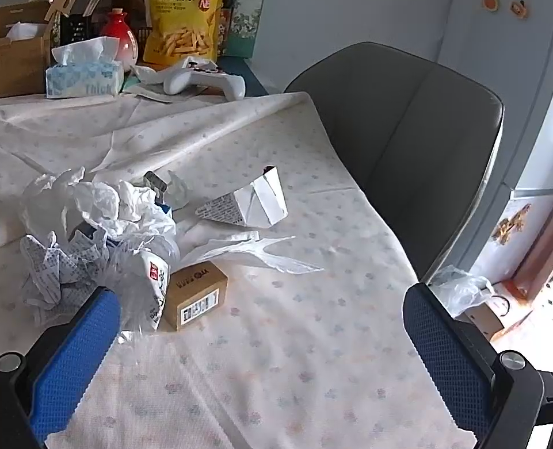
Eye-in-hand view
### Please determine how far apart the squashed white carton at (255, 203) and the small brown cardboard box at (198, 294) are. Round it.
around 13 cm

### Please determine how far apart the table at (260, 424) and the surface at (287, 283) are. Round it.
around 13 cm

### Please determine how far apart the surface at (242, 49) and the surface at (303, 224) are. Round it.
around 78 cm

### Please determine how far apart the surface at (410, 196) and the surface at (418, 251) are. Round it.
around 10 cm

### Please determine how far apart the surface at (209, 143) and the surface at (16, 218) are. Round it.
around 28 cm

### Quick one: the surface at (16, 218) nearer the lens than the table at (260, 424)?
no

